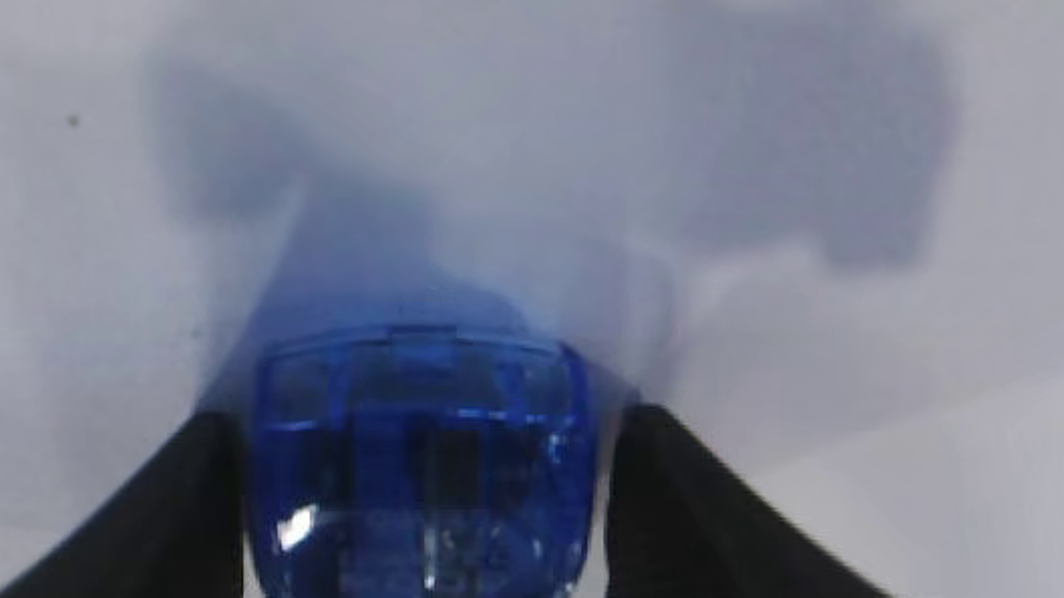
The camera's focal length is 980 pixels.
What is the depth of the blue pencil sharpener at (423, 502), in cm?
10.5
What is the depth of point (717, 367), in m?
0.117
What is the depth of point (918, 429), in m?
0.122
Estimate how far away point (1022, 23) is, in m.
0.099
